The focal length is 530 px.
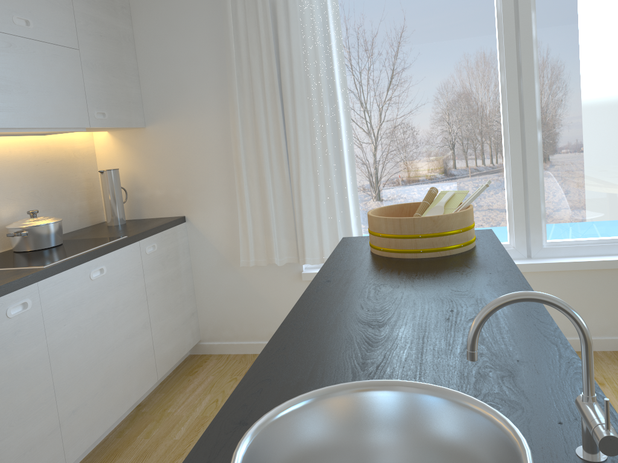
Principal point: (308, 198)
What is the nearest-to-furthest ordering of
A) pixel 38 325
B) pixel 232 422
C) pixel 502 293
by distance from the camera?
pixel 232 422 < pixel 502 293 < pixel 38 325

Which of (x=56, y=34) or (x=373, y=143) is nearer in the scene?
(x=56, y=34)

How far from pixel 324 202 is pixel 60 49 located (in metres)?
1.64

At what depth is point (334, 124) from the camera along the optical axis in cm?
319

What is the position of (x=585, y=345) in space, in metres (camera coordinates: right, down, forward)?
(0.34, 0.18, 0.65)

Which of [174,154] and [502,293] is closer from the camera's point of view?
[502,293]

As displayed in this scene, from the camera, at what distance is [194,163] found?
3453 mm

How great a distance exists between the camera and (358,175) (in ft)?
10.9

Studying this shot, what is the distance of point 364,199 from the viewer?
335 centimetres

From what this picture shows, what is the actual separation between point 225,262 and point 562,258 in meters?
2.06

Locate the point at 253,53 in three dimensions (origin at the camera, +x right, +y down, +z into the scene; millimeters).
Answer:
(-335, -869, 3210)

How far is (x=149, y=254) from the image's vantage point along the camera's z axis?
303 centimetres

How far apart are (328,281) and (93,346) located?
1.45m

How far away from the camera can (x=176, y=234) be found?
3.37 meters

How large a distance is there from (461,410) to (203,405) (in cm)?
234

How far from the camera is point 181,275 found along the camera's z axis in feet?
11.2

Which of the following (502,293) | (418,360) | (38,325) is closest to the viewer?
(418,360)

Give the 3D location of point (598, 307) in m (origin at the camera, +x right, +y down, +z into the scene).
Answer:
(1.66, 0.63, 3.06)

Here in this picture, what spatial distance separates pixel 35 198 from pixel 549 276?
297 centimetres

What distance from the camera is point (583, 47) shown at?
2.98m

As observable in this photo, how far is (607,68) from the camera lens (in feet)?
9.76

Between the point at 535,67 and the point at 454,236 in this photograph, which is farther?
the point at 535,67

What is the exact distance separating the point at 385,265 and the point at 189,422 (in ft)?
5.30
